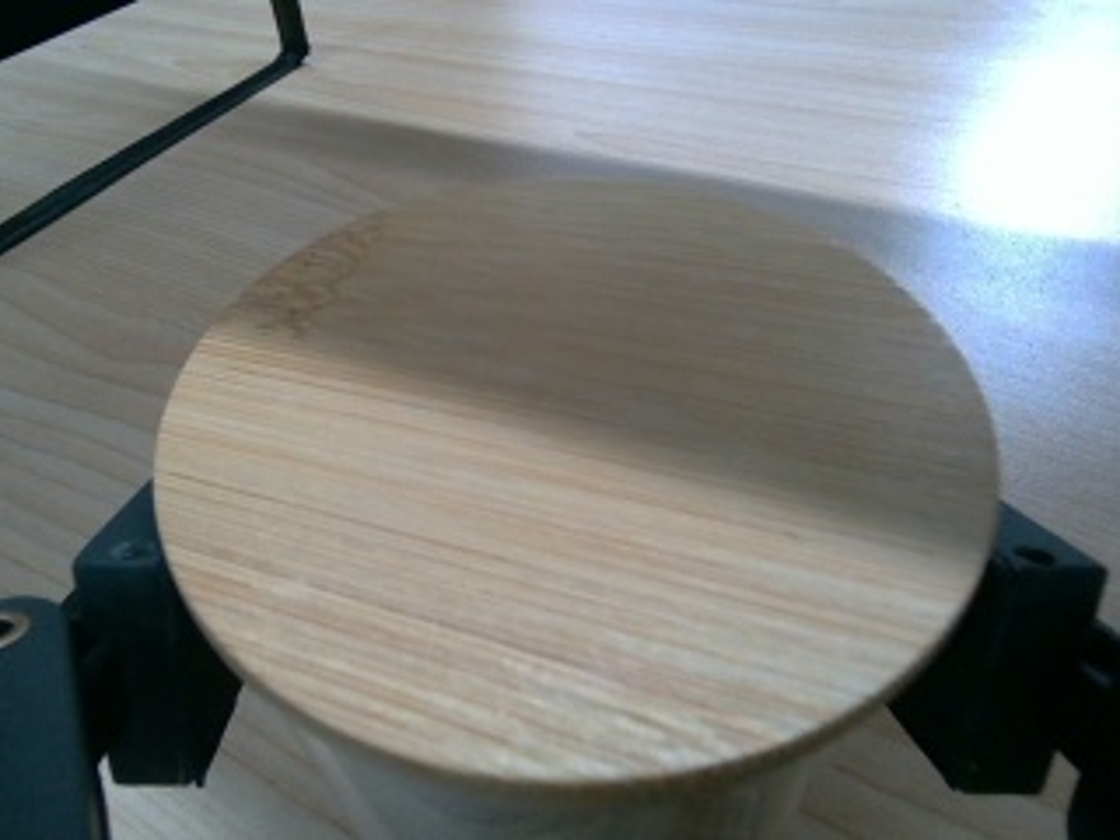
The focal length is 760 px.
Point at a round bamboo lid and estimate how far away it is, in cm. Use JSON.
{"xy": [575, 474], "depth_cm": 5.3}
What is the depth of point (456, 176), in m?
0.26
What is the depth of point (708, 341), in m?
0.06
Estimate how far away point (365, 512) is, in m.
0.05
